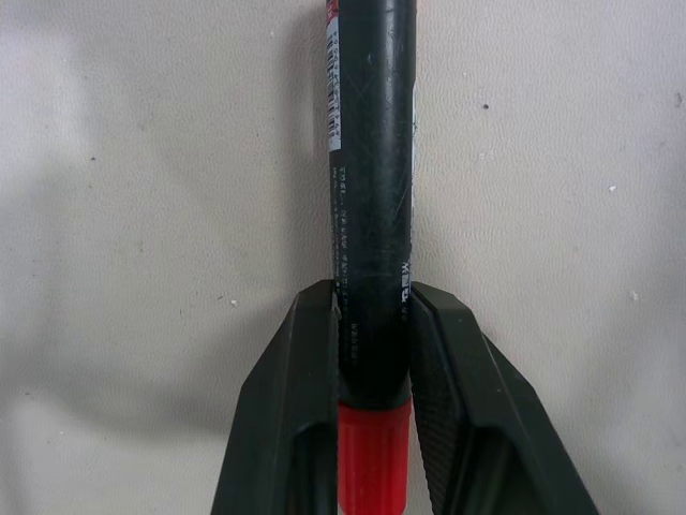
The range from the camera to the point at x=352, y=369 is 8.9 centimetres.
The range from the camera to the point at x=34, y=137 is 10.0 centimetres.
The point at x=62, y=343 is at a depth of 11.0 centimetres.
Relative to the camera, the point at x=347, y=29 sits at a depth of 7.6 centimetres.
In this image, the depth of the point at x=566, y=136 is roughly 9.6 centimetres.
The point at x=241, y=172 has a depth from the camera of 9.9 centimetres.
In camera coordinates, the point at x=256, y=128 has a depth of 9.7 centimetres.
